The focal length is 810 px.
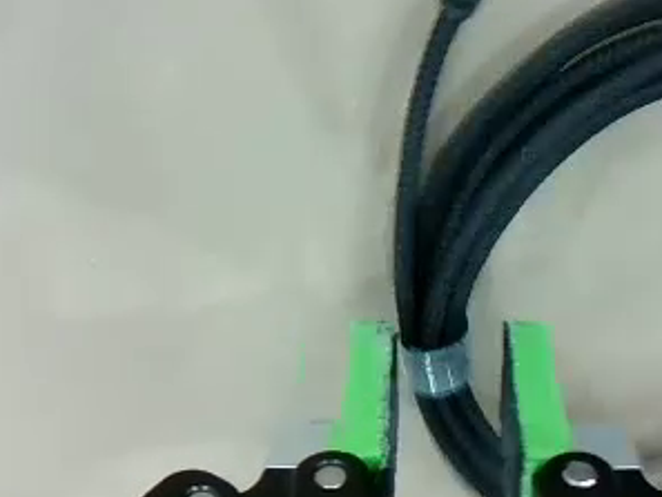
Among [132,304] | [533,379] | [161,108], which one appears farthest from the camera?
[132,304]

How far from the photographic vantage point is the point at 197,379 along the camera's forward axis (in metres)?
0.183

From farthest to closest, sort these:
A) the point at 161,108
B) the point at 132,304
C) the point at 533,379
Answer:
1. the point at 132,304
2. the point at 161,108
3. the point at 533,379

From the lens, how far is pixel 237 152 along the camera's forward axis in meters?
0.155

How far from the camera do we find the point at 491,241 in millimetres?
152

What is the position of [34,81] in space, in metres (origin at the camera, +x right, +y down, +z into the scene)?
(-0.059, -0.032, 0.149)

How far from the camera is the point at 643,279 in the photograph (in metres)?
0.165

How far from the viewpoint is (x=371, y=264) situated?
16.6 cm

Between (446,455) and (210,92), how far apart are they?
96 mm

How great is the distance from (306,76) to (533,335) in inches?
2.47

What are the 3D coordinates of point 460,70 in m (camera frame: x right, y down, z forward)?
(0.024, -0.033, 0.144)

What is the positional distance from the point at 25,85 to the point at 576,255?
0.117m

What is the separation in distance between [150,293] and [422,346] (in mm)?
59

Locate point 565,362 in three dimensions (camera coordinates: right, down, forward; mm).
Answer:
(53, 26, 177)

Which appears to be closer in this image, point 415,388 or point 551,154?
point 551,154

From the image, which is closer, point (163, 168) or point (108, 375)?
point (163, 168)

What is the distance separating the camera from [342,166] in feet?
0.510

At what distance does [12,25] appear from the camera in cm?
14.4

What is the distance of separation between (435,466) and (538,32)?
10.9cm

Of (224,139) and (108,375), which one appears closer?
(224,139)

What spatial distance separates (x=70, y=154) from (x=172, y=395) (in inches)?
2.46

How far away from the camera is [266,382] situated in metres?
0.183

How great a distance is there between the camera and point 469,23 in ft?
0.459
